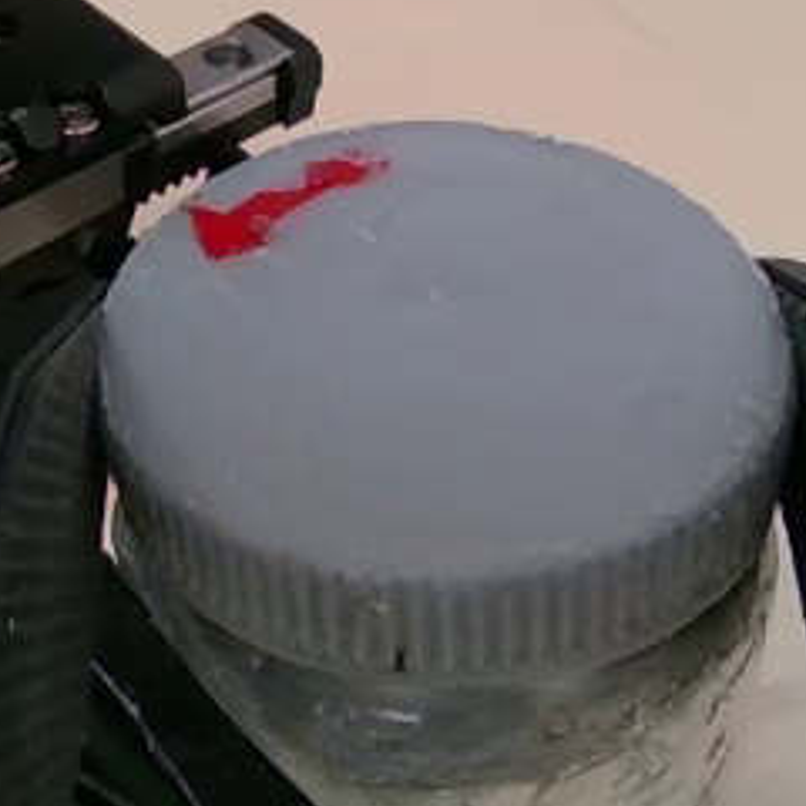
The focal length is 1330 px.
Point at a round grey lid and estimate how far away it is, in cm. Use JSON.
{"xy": [451, 391], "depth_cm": 8.5}
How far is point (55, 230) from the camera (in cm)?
13.6
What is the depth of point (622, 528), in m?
0.077
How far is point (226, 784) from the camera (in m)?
0.102
